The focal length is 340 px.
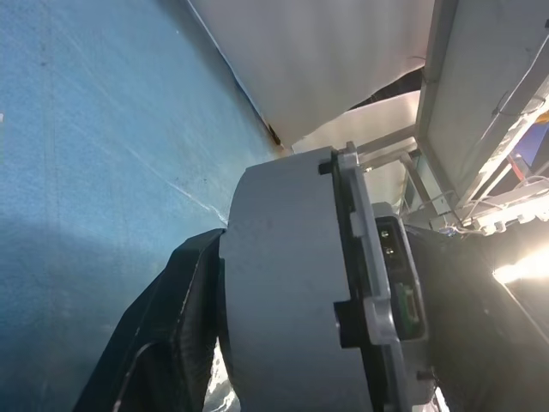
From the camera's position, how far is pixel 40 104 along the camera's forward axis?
14.7cm

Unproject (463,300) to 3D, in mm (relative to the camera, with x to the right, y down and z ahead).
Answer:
(35, 17, 63)

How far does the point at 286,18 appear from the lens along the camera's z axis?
1.867 ft

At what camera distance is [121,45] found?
244 mm

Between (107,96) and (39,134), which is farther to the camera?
(107,96)

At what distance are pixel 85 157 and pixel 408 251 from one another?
0.152 metres

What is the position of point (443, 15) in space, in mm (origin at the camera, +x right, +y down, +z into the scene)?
(321, -372, 635)

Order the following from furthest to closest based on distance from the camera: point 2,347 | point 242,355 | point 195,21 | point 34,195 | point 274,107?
point 274,107 → point 195,21 → point 34,195 → point 2,347 → point 242,355

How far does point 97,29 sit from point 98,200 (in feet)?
0.443

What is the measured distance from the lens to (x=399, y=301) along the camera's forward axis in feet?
0.237

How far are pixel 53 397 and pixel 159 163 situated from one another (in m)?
0.155

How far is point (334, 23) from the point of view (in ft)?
2.010

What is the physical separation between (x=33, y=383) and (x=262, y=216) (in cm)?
8.8

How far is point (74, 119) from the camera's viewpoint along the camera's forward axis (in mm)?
164

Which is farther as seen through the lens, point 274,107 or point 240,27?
point 274,107

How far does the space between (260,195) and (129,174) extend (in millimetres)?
129

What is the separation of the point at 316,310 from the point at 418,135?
3.465ft

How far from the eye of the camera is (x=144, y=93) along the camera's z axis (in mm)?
251

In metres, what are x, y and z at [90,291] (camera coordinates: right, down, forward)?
(-0.073, 0.032, 0.133)

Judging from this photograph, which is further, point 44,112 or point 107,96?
point 107,96

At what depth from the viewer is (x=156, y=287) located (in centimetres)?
7.0

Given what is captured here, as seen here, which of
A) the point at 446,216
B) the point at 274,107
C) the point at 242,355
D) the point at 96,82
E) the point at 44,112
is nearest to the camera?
the point at 242,355

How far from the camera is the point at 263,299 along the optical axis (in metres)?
0.070
